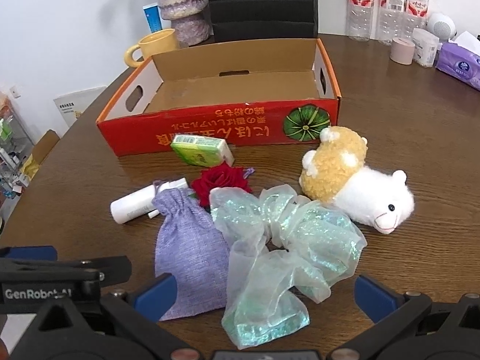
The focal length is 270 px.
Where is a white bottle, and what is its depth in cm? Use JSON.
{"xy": [131, 207], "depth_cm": 28.6}
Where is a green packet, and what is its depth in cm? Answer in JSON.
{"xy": [201, 150], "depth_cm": 29.9}
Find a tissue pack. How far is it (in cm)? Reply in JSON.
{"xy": [465, 64], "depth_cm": 42.4}
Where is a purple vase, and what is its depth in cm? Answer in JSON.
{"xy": [184, 2], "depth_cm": 51.3}
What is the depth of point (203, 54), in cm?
44.9
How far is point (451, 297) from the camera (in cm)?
22.0
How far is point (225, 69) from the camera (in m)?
0.48
